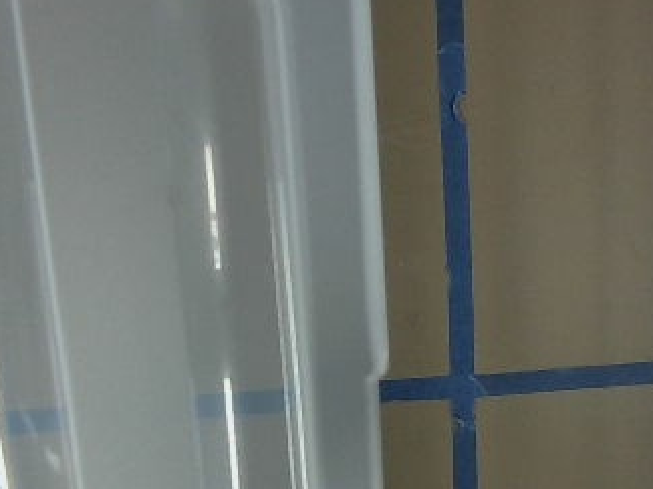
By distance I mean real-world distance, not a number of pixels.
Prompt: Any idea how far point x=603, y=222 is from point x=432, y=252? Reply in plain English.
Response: Just about 7.0 centimetres.

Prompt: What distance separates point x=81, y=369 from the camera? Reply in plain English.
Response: Around 37.3 centimetres.

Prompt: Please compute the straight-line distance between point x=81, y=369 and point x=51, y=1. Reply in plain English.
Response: 14.0 centimetres

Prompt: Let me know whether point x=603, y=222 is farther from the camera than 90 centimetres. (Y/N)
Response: N

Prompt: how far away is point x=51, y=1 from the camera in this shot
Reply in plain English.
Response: Somewhere near 34.4 centimetres.

